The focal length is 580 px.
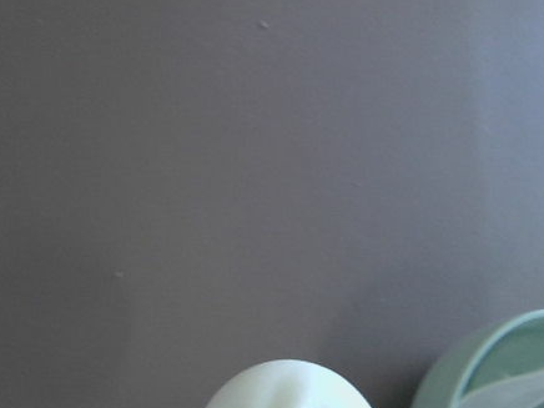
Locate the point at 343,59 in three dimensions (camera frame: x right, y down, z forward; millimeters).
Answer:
(38, -77, 319)

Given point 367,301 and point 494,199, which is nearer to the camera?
point 367,301

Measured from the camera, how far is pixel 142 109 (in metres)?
0.26

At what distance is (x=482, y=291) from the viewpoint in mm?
334

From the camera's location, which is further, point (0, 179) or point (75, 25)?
point (75, 25)

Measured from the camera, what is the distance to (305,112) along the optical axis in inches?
11.89

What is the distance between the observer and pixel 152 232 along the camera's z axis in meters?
0.26

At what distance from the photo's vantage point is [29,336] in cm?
22.4

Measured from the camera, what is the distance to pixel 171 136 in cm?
26.8

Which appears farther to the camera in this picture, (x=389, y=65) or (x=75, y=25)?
(x=389, y=65)

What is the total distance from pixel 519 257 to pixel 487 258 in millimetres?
26

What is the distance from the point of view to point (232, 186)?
0.907 ft

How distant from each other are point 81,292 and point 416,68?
22.2 centimetres

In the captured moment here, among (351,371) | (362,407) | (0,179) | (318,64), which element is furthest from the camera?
(318,64)

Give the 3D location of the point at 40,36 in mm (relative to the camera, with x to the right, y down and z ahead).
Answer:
(-99, -72, 249)

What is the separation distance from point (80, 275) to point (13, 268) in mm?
26

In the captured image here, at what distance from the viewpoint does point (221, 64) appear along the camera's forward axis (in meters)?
0.29

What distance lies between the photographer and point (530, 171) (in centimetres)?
36.7

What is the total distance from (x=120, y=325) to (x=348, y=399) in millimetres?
135

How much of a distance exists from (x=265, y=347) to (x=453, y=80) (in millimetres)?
195

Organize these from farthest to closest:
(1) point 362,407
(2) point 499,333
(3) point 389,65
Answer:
(3) point 389,65 → (2) point 499,333 → (1) point 362,407

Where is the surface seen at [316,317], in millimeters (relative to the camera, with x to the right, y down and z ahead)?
(22, 56, 284)

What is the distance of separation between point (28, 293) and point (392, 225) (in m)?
0.19
